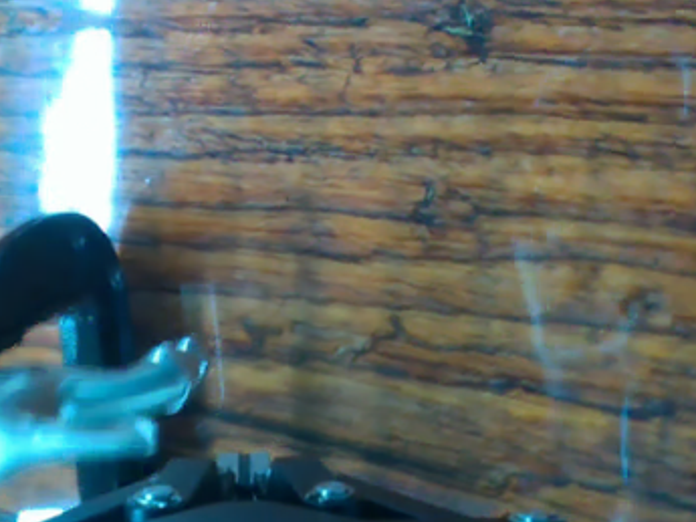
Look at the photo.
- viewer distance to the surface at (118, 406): 306 millimeters
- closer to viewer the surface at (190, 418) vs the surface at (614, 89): the surface at (614, 89)
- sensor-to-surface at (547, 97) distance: 373 millimeters
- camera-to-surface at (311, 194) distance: 407 millimeters
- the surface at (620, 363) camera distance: 392 millimeters
